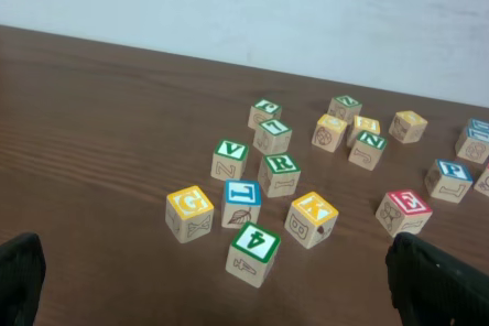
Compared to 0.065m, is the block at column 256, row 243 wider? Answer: no
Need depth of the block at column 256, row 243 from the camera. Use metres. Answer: 0.269
